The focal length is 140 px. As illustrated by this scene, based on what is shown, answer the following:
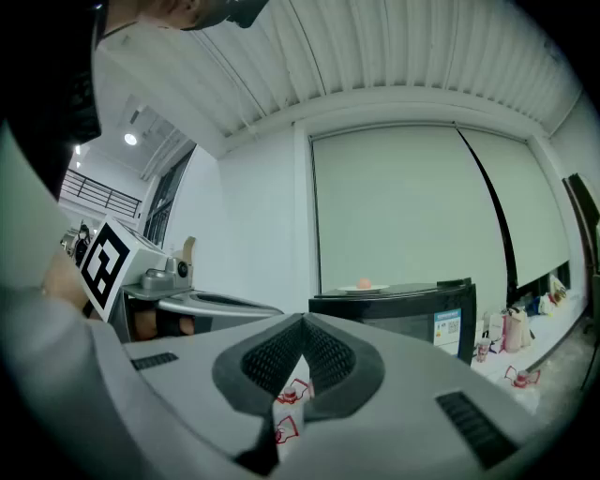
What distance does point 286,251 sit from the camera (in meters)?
0.996

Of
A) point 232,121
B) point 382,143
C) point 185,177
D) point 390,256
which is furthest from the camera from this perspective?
point 185,177

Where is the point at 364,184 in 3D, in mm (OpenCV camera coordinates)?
(511, -461, 1076)

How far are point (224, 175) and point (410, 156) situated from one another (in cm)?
203.5

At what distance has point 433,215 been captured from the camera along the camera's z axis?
85.2cm

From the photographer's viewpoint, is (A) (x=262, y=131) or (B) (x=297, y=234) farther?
(A) (x=262, y=131)

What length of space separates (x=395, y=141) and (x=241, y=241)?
5.731 ft

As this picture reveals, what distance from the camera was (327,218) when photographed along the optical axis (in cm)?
109.9

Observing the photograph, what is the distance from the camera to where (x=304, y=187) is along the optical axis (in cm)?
102.7

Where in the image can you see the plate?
[377, 288]

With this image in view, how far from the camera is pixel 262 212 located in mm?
1167

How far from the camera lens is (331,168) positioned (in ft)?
3.956

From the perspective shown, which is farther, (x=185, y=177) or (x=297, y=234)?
(x=185, y=177)

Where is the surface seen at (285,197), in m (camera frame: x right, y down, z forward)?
(-0.138, -0.343, 1.112)

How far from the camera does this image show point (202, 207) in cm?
157.4

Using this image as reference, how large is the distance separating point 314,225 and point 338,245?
0.236 m

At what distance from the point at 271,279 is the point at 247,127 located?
6.060 ft

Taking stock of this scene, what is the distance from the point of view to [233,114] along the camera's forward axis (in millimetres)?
1302
